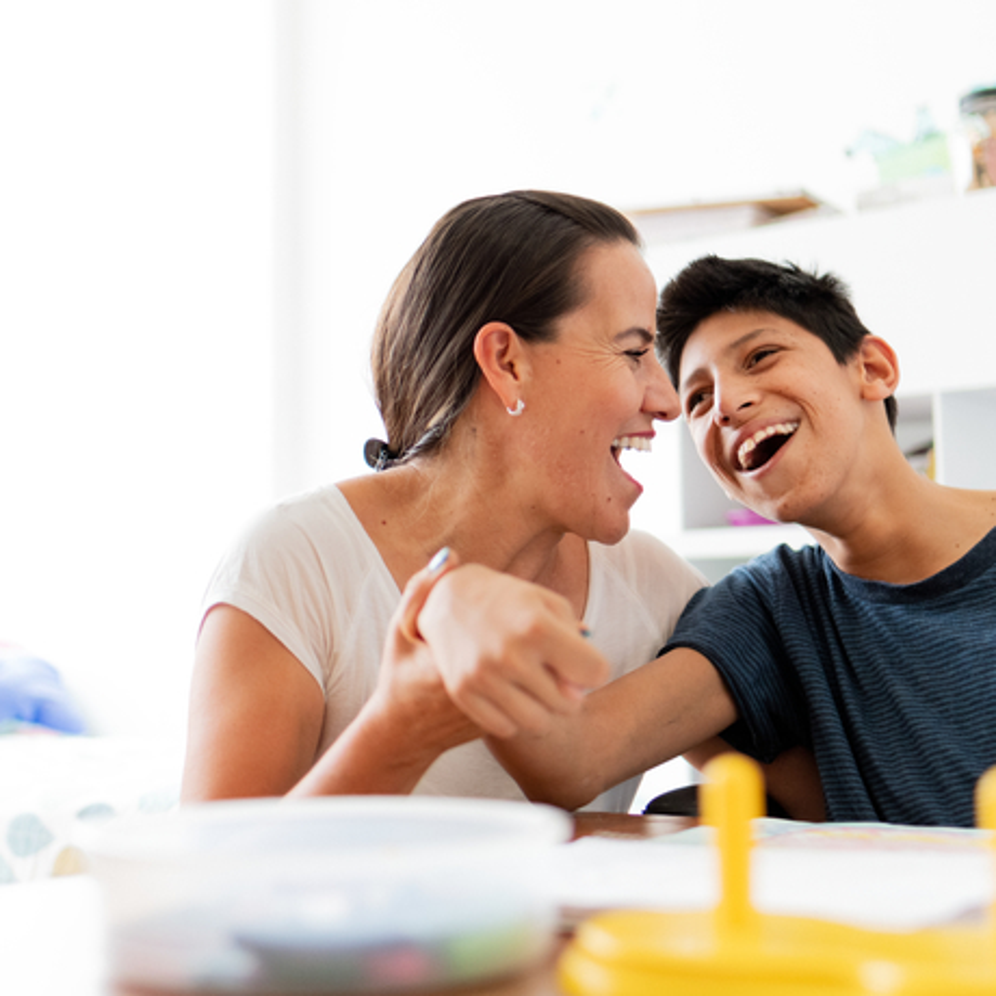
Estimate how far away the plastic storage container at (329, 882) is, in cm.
42.0
